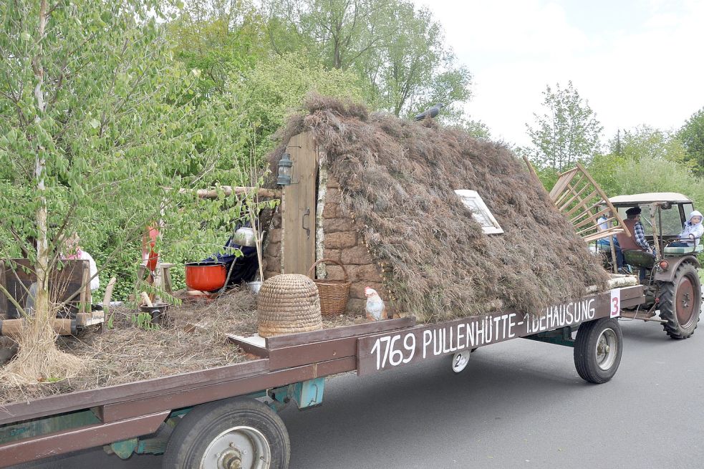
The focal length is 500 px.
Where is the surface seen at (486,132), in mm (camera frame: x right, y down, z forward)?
(7522, -5682, 28109)

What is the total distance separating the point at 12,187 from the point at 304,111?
3.16 meters

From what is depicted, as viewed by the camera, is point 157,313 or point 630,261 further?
point 630,261

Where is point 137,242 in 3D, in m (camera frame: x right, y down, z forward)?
(-1.63, 0.06, 3.83)

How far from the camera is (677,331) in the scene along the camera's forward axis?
27.0 ft

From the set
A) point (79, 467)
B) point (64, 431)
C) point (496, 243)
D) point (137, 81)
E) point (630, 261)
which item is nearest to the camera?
point (64, 431)

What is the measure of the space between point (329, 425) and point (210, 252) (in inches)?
87.5

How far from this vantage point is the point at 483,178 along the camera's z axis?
20.1 feet

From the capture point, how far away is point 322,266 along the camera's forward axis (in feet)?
16.9

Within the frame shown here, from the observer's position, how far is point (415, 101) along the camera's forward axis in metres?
29.4

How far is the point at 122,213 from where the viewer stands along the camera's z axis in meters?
3.33

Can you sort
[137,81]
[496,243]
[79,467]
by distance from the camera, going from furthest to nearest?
[496,243], [79,467], [137,81]

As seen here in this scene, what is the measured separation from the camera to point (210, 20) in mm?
23250

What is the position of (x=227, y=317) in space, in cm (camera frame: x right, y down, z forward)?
(-112, 75, 452)

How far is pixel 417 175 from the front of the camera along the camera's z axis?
17.0ft

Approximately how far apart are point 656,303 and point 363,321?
650 cm

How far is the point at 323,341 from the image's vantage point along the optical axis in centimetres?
343

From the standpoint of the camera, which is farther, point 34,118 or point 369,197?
point 369,197

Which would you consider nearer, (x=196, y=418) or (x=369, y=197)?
(x=196, y=418)

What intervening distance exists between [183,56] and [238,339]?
19.3 metres

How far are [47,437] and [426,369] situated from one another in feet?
16.5

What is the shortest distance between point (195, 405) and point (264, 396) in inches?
26.9

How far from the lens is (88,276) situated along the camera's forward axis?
3500 millimetres
